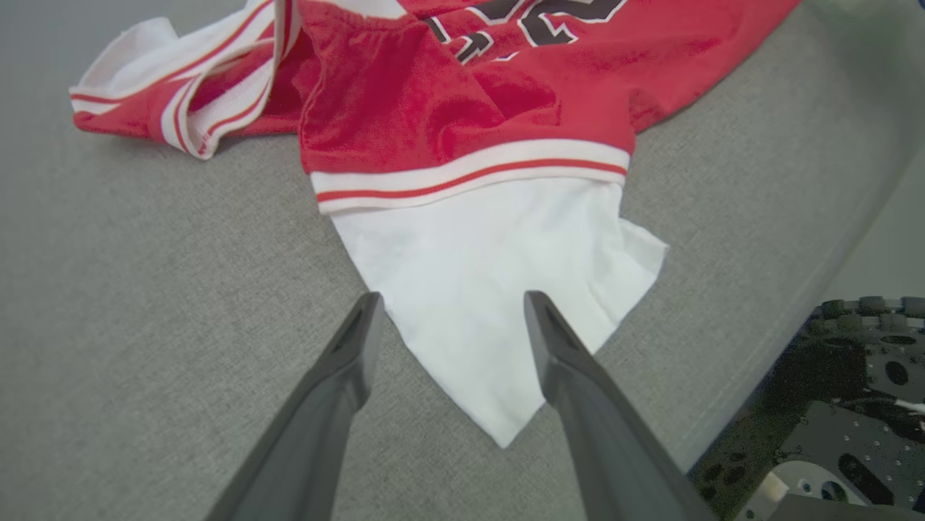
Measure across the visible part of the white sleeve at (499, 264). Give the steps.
Real size ≈ 11.9 cm
Endpoints: (404, 341), (603, 182)
Apparent size = sqrt((603 - 404)^2 + (341 - 182)^2) = 255 px
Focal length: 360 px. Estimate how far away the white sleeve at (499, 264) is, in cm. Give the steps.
Distance from the camera = focal length * real size / apparent size = 360 * 11.9 / 255 = 16.8 cm
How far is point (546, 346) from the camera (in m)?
0.09
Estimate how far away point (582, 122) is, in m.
0.17
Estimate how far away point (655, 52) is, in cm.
19.5
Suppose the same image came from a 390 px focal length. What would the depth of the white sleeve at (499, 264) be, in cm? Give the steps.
Distance from the camera = focal length * real size / apparent size = 390 * 11.9 / 255 = 18.2 cm
